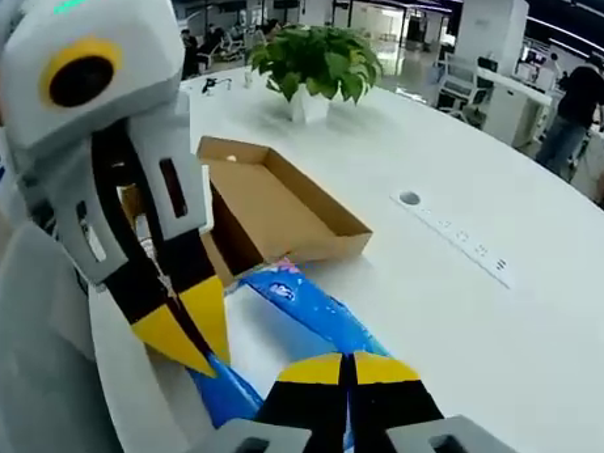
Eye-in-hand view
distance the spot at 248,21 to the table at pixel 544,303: 7.359 m.
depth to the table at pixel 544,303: 0.295 m.
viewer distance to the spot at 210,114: 0.897 m.
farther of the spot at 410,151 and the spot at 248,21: The spot at 248,21.
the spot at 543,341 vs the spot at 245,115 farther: The spot at 245,115.
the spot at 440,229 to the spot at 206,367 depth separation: 0.318 m.
